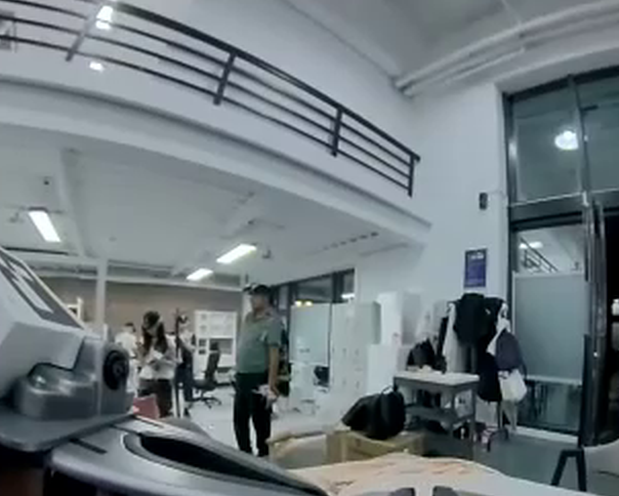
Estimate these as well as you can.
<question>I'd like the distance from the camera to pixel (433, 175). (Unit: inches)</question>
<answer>About 155.8 in</answer>
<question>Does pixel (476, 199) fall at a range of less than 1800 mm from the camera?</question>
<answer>No</answer>
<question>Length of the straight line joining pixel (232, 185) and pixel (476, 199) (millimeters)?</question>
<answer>About 2588 mm</answer>
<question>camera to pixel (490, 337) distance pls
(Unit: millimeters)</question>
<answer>About 2469 mm</answer>
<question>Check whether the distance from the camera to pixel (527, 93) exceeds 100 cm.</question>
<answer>Yes</answer>
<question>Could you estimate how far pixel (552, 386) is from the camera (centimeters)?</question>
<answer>About 232.6 cm</answer>
